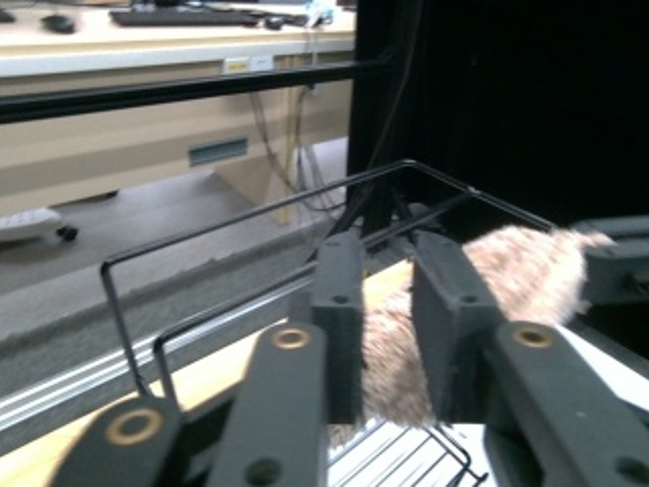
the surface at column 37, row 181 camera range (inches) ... 46.8
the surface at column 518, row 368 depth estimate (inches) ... 2.4
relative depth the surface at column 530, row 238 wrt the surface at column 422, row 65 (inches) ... -45.8
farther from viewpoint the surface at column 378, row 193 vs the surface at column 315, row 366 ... surface at column 378, row 193
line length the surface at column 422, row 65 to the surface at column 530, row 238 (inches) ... 51.3
